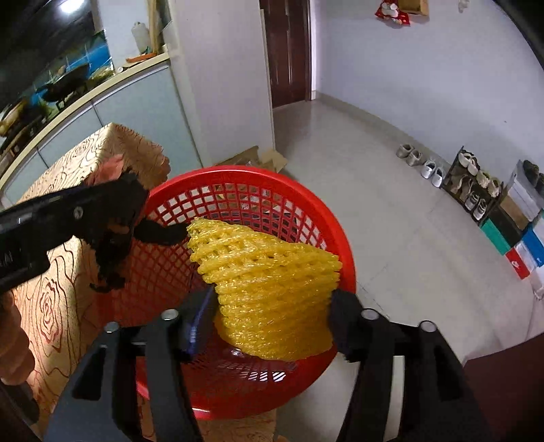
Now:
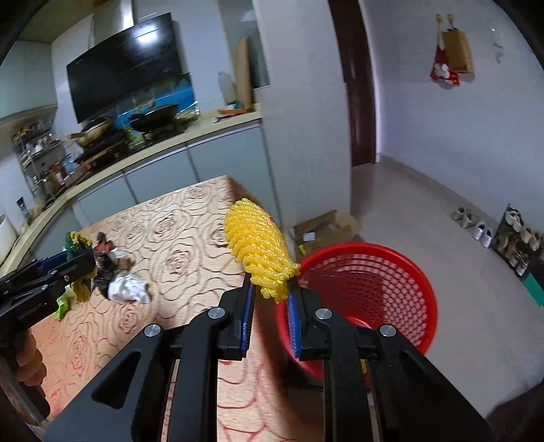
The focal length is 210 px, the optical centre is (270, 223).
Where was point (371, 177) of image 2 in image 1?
[306, 114]
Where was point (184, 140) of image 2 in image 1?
[90, 98]
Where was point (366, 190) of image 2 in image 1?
[299, 126]
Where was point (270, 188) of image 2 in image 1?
[185, 132]
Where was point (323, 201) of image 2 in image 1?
[240, 137]
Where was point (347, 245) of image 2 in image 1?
[200, 173]
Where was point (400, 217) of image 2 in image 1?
[336, 152]
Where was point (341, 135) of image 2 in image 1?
[256, 64]
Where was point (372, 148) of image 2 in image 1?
[307, 86]
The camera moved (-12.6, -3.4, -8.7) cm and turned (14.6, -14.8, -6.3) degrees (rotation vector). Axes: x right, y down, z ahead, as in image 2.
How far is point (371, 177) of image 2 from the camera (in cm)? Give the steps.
Match in image 1: (306, 114)
Lens distortion: too large to triangulate
Depth ≈ 177.4 cm
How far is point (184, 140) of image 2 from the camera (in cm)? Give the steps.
Match in image 1: (90, 98)
Lens distortion: too large to triangulate
Depth ≈ 87.6 cm
